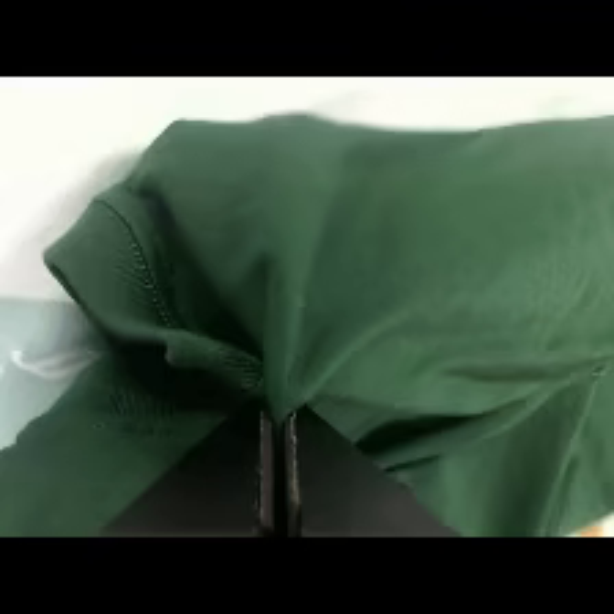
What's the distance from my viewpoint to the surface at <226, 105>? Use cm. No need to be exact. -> 23 centimetres
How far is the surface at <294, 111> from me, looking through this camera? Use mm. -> 254 millimetres
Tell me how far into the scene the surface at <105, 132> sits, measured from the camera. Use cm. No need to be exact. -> 21 centimetres
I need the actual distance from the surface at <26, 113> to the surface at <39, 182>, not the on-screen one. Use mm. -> 20 millimetres
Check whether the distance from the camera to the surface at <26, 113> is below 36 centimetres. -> yes
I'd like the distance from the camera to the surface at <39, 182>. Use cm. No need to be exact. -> 20 centimetres
